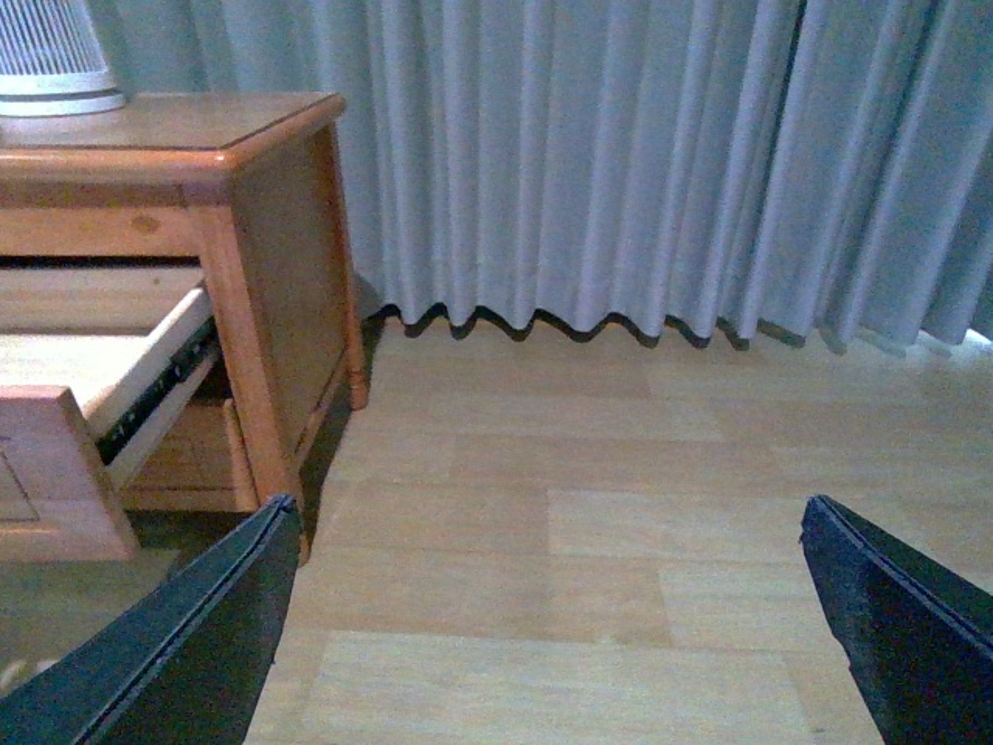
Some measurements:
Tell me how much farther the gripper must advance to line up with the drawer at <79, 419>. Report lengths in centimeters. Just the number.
24
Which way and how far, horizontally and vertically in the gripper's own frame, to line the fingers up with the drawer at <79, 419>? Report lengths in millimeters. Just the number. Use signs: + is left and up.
(+266, -141)
